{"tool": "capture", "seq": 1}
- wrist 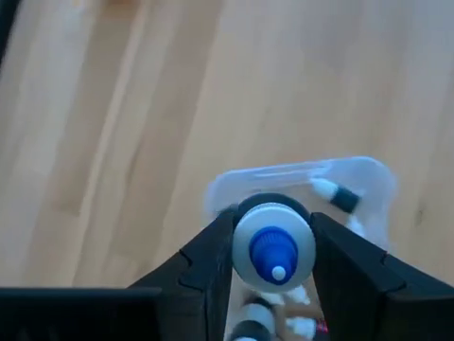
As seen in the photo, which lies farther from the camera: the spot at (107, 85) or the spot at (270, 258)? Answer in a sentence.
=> Of the spot at (107, 85) and the spot at (270, 258), the one farther from the camera is the spot at (107, 85).
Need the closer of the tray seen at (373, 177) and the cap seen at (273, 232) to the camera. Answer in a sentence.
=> Of the tray seen at (373, 177) and the cap seen at (273, 232), the one in front from the camera's view is the cap.
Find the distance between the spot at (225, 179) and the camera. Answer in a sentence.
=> The depth of the spot at (225, 179) is 312 mm.
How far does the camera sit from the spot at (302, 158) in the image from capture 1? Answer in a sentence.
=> The z-distance from the camera to the spot at (302, 158) in the image from capture 1 is 303 mm.
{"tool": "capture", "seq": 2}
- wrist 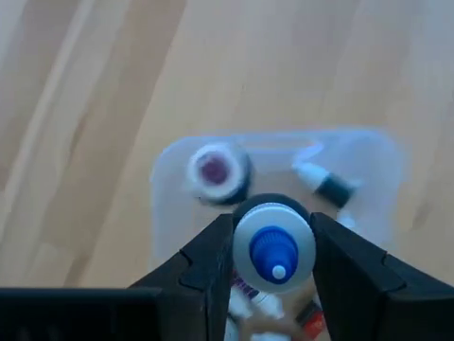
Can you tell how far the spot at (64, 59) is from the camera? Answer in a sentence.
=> The distance between the lens and the spot at (64, 59) is 273 mm.
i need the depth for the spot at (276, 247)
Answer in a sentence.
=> From where the picture was taken, the spot at (276, 247) is about 85 mm away.
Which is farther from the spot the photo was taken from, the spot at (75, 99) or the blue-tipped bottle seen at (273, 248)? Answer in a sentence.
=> Of the pair the spot at (75, 99) and the blue-tipped bottle seen at (273, 248), the one farther out is the spot at (75, 99).
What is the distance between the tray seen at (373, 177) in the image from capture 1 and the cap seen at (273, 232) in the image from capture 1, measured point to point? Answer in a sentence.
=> The direct distance between the tray seen at (373, 177) in the image from capture 1 and the cap seen at (273, 232) in the image from capture 1 works out to 240 mm.
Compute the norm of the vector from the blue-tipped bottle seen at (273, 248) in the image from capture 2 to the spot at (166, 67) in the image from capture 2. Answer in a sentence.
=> From the blue-tipped bottle seen at (273, 248) in the image from capture 2 to the spot at (166, 67) in the image from capture 2 it is 221 mm.
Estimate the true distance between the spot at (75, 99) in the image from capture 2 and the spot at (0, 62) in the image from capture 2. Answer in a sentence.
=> A straight line from the spot at (75, 99) in the image from capture 2 to the spot at (0, 62) in the image from capture 2 would be 81 mm long.
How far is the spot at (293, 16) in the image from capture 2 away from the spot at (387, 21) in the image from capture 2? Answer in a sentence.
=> In the real scene, the spot at (293, 16) in the image from capture 2 and the spot at (387, 21) in the image from capture 2 are separated by 79 mm, point to point.
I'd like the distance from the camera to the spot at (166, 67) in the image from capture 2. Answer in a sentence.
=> The distance from the camera to the spot at (166, 67) in the image from capture 2 comes out to 265 mm.
